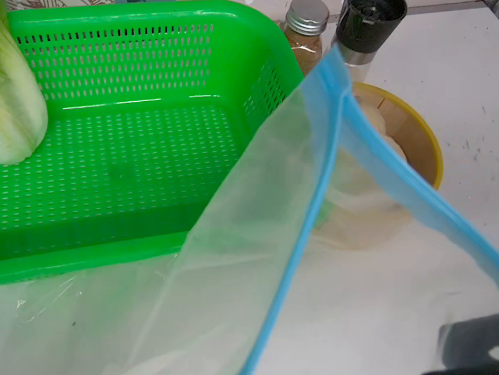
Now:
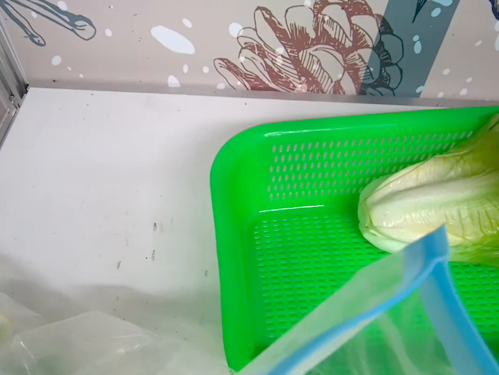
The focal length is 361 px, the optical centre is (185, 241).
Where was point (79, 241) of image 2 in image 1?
out of view
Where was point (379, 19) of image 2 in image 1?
out of view
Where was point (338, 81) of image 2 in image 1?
hidden
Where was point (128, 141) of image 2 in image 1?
out of view
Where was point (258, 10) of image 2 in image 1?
out of view
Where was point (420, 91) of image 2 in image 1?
hidden
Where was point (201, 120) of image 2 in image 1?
out of view
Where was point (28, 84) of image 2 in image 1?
out of view
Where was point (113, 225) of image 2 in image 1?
out of view
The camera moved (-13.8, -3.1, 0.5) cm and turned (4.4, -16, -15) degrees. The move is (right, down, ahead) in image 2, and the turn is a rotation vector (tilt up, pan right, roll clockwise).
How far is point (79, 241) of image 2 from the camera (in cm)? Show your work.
Same point in image 1: out of view, so can't triangulate
Estimated depth ≈ 42.4 cm
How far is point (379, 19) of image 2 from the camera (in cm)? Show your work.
Same point in image 1: out of view, so can't triangulate
Estimated depth ≈ 47.2 cm
